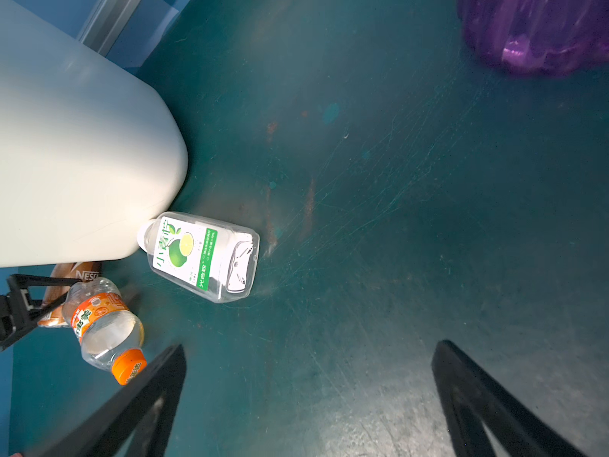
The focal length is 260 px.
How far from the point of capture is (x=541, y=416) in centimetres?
14.6

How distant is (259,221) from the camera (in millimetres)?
264

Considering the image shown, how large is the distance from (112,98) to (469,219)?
352mm

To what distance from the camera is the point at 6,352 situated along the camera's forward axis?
61.2 centimetres

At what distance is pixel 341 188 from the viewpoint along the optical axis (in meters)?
0.218

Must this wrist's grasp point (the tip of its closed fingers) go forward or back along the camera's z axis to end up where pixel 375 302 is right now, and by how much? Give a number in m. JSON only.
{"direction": "forward", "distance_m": 0.099}

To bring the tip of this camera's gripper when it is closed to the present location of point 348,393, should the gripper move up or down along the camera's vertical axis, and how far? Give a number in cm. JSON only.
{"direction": "down", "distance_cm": 7.1}

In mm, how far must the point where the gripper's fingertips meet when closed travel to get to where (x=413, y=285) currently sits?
117

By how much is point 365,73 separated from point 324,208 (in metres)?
0.114

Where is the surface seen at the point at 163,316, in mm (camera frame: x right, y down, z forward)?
(-177, 102, 328)

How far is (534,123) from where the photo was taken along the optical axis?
154mm

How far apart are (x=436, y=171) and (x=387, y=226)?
0.163 feet

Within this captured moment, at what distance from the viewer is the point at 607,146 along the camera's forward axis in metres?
0.138

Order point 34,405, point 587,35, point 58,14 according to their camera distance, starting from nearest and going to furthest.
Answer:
1. point 587,35
2. point 58,14
3. point 34,405

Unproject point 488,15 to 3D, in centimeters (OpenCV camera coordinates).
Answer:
(9.9, -10.7, 13.2)

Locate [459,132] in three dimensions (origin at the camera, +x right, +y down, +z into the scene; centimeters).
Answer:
(10.8, -6.3, 17.5)

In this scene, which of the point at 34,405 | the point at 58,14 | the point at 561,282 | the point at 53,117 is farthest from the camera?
the point at 34,405

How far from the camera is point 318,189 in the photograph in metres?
0.230

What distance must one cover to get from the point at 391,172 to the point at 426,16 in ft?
0.387

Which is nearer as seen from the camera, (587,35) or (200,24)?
(587,35)

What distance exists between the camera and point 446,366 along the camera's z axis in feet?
0.297

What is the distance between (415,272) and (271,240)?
0.431 ft

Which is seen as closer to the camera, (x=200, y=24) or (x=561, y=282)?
(x=561, y=282)

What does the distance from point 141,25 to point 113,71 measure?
151 millimetres

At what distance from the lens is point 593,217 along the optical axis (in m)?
0.139

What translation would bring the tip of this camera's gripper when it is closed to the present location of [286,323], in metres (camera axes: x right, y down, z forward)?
(-0.014, 0.035, 0.138)

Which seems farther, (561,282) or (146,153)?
(146,153)
